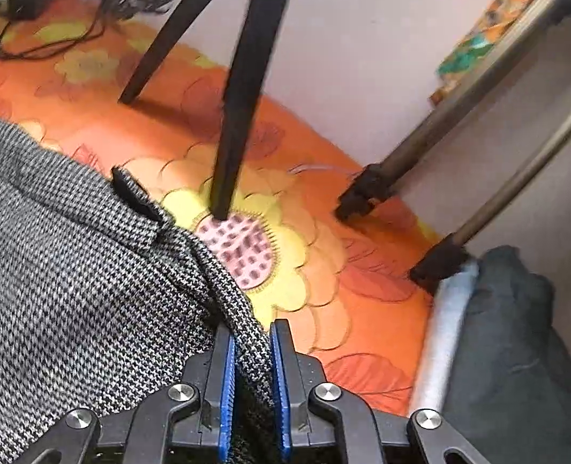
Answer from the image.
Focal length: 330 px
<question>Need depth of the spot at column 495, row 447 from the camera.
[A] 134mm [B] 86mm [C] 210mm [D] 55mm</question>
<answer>A</answer>
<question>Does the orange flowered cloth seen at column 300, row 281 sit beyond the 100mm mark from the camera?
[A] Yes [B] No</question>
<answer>A</answer>
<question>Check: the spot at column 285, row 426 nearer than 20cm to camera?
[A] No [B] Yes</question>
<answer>B</answer>
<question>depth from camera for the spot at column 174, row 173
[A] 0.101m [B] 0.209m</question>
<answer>B</answer>
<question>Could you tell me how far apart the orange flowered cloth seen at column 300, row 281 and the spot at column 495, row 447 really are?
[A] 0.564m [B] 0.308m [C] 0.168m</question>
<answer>C</answer>
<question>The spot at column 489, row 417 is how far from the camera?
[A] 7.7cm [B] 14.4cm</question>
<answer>B</answer>
